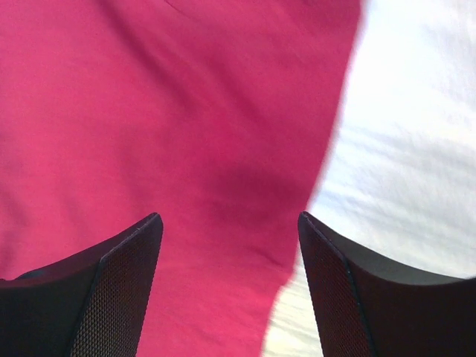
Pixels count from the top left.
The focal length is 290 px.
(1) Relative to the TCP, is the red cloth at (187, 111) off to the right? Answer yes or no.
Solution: no
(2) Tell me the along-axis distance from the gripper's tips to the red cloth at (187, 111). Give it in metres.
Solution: 0.057 m
